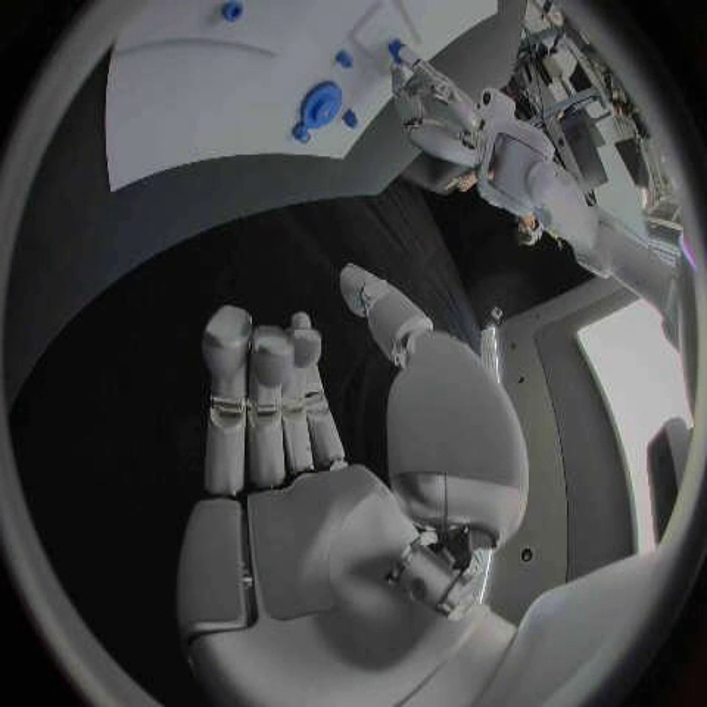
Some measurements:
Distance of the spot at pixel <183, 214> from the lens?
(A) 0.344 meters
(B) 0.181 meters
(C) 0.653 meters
B
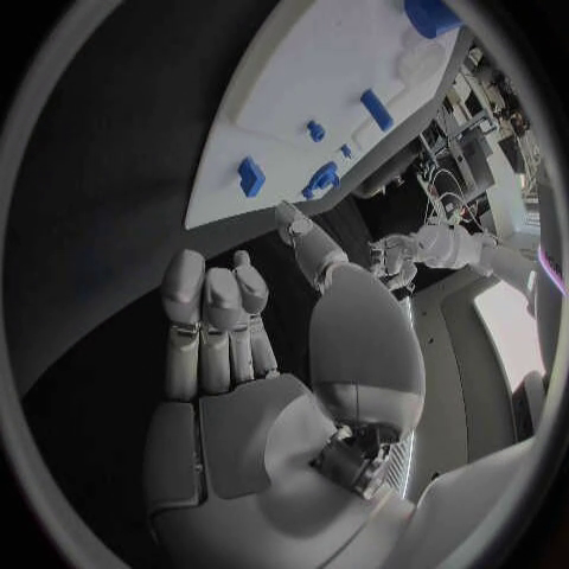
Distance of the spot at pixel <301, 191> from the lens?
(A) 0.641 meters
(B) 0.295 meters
B
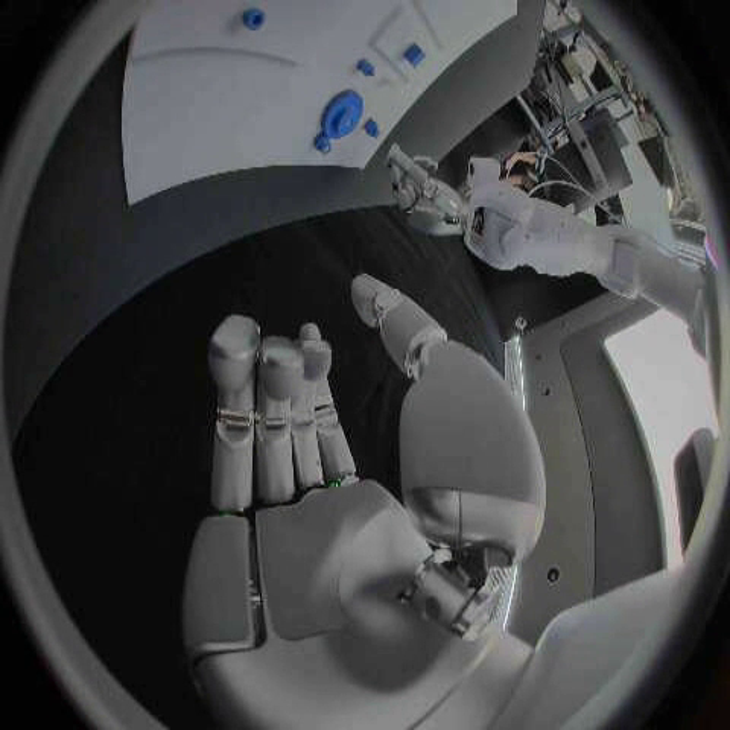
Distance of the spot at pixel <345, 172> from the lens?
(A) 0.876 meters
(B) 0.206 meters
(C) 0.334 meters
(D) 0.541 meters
C
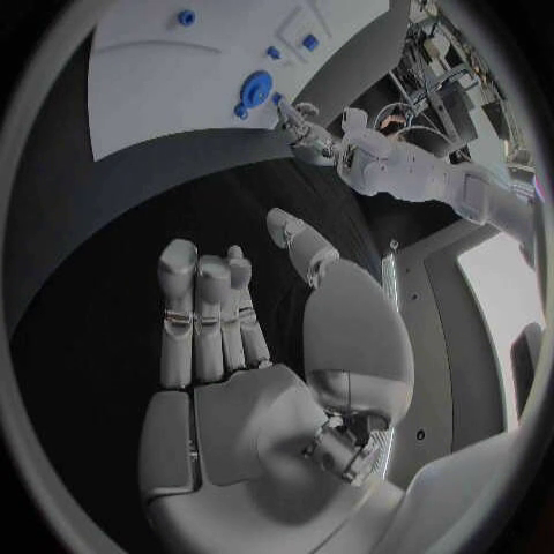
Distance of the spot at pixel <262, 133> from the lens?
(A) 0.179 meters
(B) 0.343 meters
B
